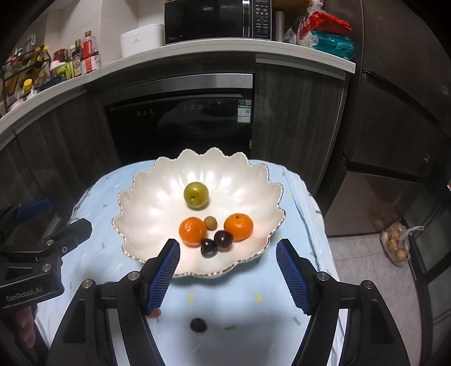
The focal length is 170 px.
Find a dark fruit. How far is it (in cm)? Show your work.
Pixel: (209, 248)
Opposite edges: (209, 238), (209, 258)
Apparent size = 258 - 238 = 20 px
Physical size: about 3.0 cm
Distance from the camera = focal length * physical size / apparent size = 170 * 3.0 / 20 = 25.5 cm
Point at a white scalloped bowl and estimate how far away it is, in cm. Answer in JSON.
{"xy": [154, 209], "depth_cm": 32.4}
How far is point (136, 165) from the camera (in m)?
0.46
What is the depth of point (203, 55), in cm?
40.2
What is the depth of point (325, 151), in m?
0.60
